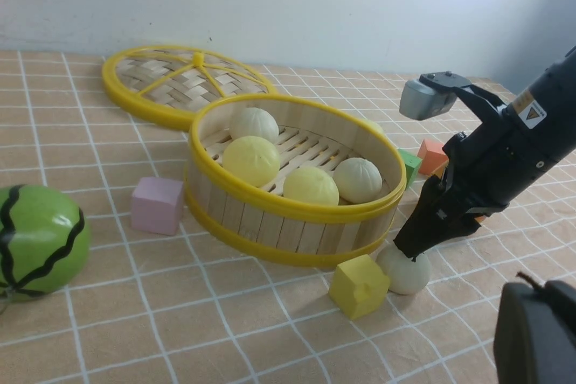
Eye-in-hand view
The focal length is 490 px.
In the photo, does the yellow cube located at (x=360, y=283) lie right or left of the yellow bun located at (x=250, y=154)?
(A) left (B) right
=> B
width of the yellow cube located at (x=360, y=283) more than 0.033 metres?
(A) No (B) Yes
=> B
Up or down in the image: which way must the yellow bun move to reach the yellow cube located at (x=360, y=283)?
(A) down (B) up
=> A
